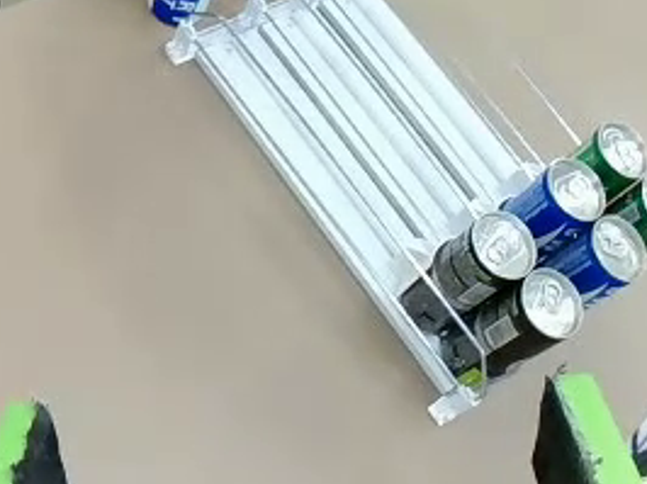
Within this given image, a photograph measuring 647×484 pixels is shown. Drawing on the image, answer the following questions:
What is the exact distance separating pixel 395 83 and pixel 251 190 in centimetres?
19.2

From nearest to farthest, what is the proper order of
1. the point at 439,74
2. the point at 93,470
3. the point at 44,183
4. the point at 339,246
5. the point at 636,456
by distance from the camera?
1. the point at 93,470
2. the point at 44,183
3. the point at 339,246
4. the point at 439,74
5. the point at 636,456

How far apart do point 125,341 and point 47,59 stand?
24.3 centimetres

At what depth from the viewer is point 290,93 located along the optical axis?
2.451 feet

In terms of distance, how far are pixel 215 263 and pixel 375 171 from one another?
173 millimetres

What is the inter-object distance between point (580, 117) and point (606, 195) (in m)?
0.231

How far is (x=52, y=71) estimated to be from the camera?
669 millimetres

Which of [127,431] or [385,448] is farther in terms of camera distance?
[385,448]

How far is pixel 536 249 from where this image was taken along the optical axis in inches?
23.81

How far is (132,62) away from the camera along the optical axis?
70.2 cm

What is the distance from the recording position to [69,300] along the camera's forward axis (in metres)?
0.597

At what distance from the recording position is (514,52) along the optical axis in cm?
88.9

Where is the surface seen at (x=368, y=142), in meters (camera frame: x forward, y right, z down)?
(0.755, 0.040, -0.086)

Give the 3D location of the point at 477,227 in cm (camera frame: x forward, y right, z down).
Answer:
(59.9, 10.7, -0.9)

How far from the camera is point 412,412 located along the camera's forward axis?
0.668 m

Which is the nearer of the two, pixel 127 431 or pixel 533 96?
pixel 127 431

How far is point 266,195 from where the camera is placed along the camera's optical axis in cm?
69.8

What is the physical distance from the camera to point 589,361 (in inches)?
29.80

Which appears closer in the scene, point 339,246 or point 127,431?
point 127,431

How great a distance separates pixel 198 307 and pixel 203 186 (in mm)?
102

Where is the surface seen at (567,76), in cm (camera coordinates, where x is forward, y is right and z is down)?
(90.8, 26.5, -17.4)

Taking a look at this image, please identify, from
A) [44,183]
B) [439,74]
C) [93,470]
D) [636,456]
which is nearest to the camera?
[93,470]

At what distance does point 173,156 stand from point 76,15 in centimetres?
15.4
